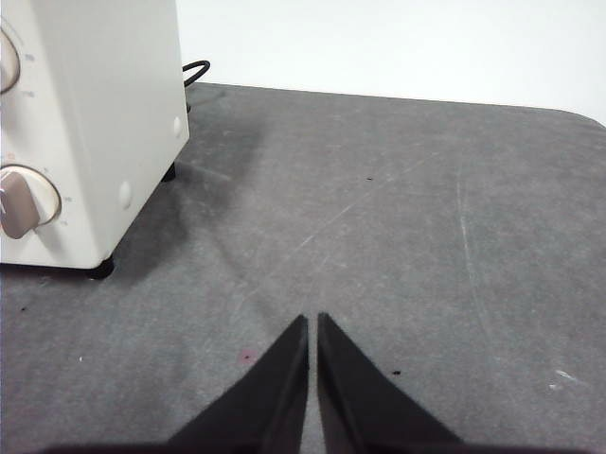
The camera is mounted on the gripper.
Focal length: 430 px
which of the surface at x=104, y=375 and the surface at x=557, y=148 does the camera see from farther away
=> the surface at x=557, y=148
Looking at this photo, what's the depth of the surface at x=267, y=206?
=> approx. 38.6 centimetres
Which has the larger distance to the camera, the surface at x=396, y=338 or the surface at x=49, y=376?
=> the surface at x=396, y=338
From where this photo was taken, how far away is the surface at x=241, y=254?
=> approx. 32.6 centimetres
